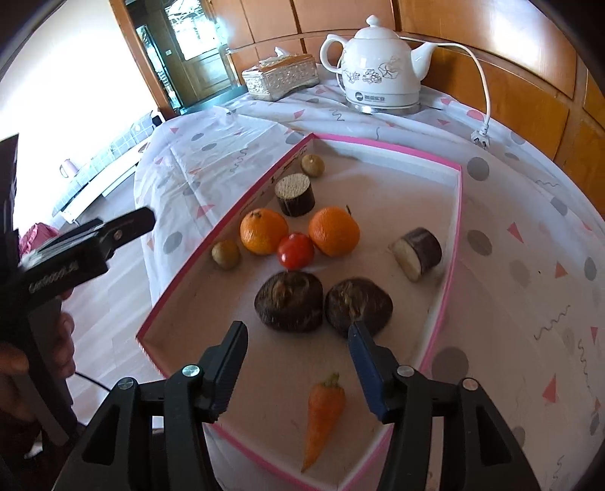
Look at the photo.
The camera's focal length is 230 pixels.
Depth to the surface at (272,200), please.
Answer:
24.4 cm
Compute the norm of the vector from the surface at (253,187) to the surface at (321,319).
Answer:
14.4 cm
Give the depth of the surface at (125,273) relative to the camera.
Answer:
102.0 cm
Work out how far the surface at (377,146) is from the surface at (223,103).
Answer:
61.7 cm
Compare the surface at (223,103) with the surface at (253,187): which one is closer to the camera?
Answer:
The surface at (253,187)
